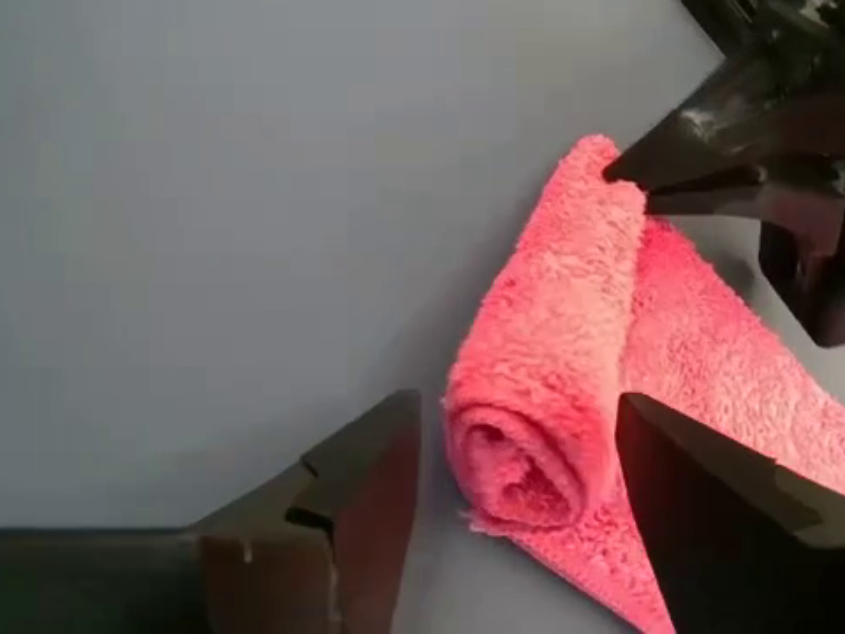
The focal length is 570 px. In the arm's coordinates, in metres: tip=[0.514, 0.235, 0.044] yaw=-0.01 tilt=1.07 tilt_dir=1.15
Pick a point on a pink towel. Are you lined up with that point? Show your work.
Pink towel: at (609, 317)
Spot straight below the gripper: (509, 421)
Gap right in the picture ≈ 0.029 m
Gap up in the picture ≈ 0.032 m
Picture right, in the arm's axes = (cos(yaw), sin(yaw)) = (cos(-0.01), sin(-0.01)) = (1.000, -0.010)
Picture up, in the arm's axes = (-sin(yaw), cos(yaw)) = (0.010, 1.000)
Move = gap right × picture right + gap up × picture up = 0.029 × (1.000, -0.010) + 0.032 × (0.010, 1.000) = (0.029, 0.032) m
Target = tip + move = (0.514, 0.235) + (0.029, 0.032) = (0.543, 0.267) m
Distance to move = √(0.029² + 0.032²) = 0.043 m
Lined up (within 0.02 m)? 0.043 ≥ 0.02, so no
